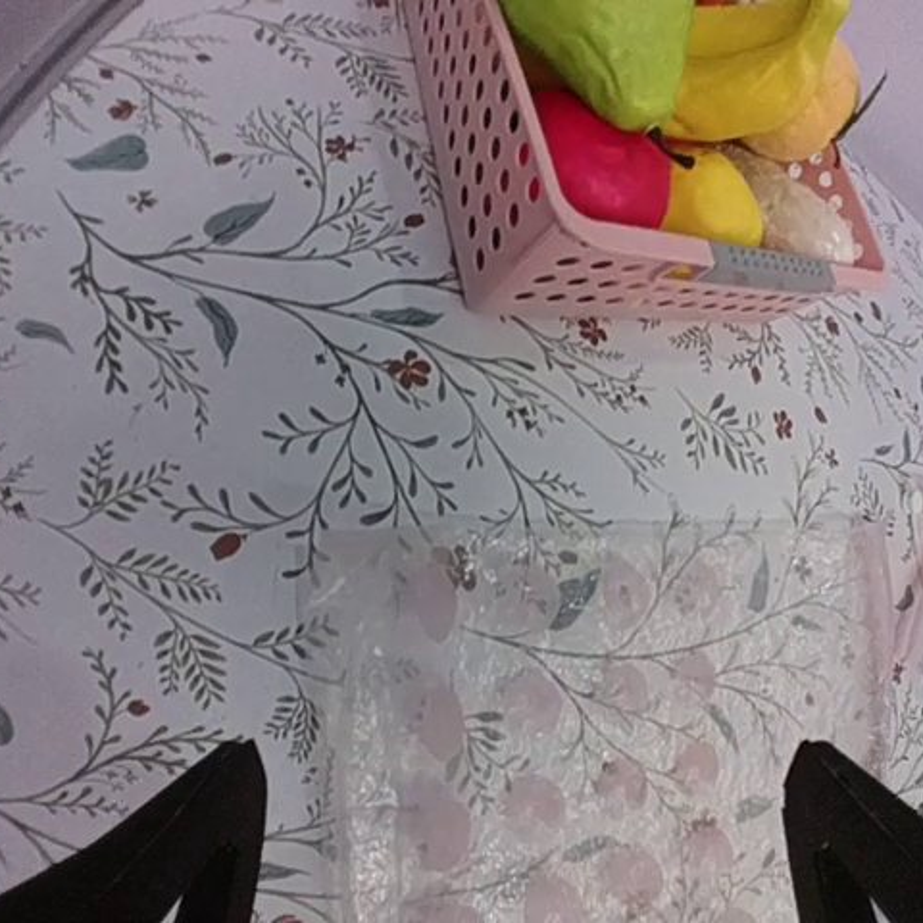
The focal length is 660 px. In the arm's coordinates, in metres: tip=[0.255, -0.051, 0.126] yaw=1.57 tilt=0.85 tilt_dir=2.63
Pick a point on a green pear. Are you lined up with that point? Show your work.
Green pear: at (616, 49)
Spot straight below the gripper: (339, 702)
Gap right in the picture ≈ 0.047 m
Gap up in the picture ≈ 0.204 m
Picture right, in the arm's axes = (cos(yaw), sin(yaw)) = (cos(1.57), sin(1.57)) = (0.001, 1.000)
Picture up, in the arm's axes = (-sin(yaw), cos(yaw)) = (-1.000, 0.001)
Move = gap right * picture right + gap up * picture up = 0.047 * (0.001, 1.000) + 0.204 * (-1.000, 0.001) = (-0.204, 0.047) m
Goal = tip + move = (0.255, -0.051) + (-0.204, 0.047) = (0.051, -0.004) m
Distance to move = sqrt((-0.204)^2 + 0.047^2) = 0.209 m
Lined up (within 0.02 m)? 0.209 >= 0.02, so no
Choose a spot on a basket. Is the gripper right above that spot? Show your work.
Basket: at (531, 254)
Spot straight below the gripper: (339, 702)
Gap right in the picture ≈ 0.041 m
Gap up in the picture ≈ 0.143 m
Picture right, in the arm's axes = (cos(yaw), sin(yaw)) = (cos(1.57), sin(1.57)) = (0.001, 1.000)
Picture up, in the arm's axes = (-sin(yaw), cos(yaw)) = (-1.000, 0.001)
Move = gap right * picture right + gap up * picture up = 0.041 * (0.001, 1.000) + 0.143 * (-1.000, 0.001) = (-0.143, 0.041) m
Goal = tip + move = (0.255, -0.051) + (-0.143, 0.041) = (0.112, -0.010) m
Distance to move = sqrt((-0.143)^2 + 0.041^2) = 0.149 m
Lined up (within 0.02 m)? 0.149 >= 0.02, so no
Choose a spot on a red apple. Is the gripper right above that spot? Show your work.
Red apple: at (612, 172)
Spot straight below the gripper: (339, 702)
Gap right in the picture ≈ 0.064 m
Gap up in the picture ≈ 0.177 m
Picture right, in the arm's axes = (cos(yaw), sin(yaw)) = (cos(1.57), sin(1.57)) = (0.001, 1.000)
Picture up, in the arm's axes = (-sin(yaw), cos(yaw)) = (-1.000, 0.001)
Move = gap right * picture right + gap up * picture up = 0.064 * (0.001, 1.000) + 0.177 * (-1.000, 0.001) = (-0.177, 0.064) m
Goal = tip + move = (0.255, -0.051) + (-0.177, 0.064) = (0.078, 0.013) m
Distance to move = sqrt((-0.177)^2 + 0.064^2) = 0.188 m
Lined up (within 0.02 m)? 0.188 >= 0.02, so no
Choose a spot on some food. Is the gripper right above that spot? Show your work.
Food: at (735, 95)
Spot straight below the gripper: (339, 702)
Gap right in the picture ≈ 0.109 m
Gap up in the picture ≈ 0.219 m
Picture right, in the arm's axes = (cos(yaw), sin(yaw)) = (cos(1.57), sin(1.57)) = (0.001, 1.000)
Picture up, in the arm's axes = (-sin(yaw), cos(yaw)) = (-1.000, 0.001)
Move = gap right * picture right + gap up * picture up = 0.109 * (0.001, 1.000) + 0.219 * (-1.000, 0.001) = (-0.219, 0.109) m
Goal = tip + move = (0.255, -0.051) + (-0.219, 0.109) = (0.036, 0.058) m
Distance to move = sqrt((-0.219)^2 + 0.109^2) = 0.245 m
Lined up (within 0.02 m)? 0.245 >= 0.02, so no
